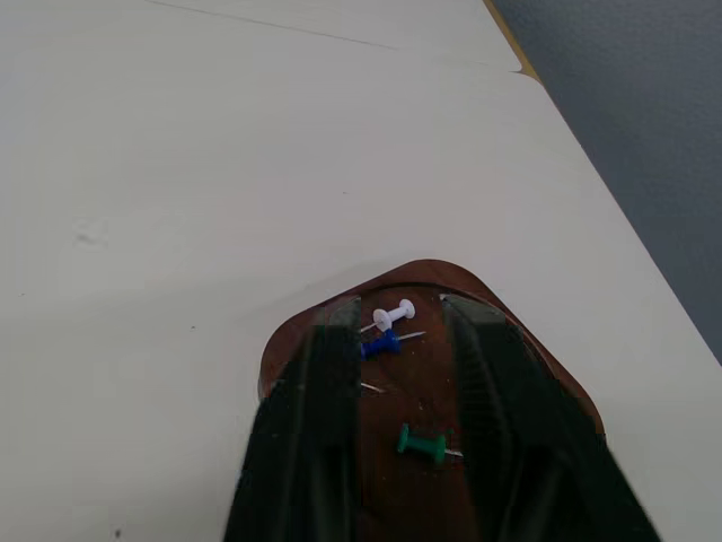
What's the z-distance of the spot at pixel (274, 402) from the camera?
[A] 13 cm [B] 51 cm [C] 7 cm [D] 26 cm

C

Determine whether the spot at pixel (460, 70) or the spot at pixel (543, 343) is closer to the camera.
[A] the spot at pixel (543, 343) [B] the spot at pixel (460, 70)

A

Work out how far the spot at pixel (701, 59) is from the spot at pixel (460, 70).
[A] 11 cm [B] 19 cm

B

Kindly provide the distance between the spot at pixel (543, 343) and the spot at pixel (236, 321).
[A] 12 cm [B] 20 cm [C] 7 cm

A

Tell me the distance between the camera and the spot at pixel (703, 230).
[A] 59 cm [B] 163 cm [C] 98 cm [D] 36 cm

D

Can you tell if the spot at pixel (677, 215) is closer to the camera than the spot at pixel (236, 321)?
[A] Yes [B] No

B

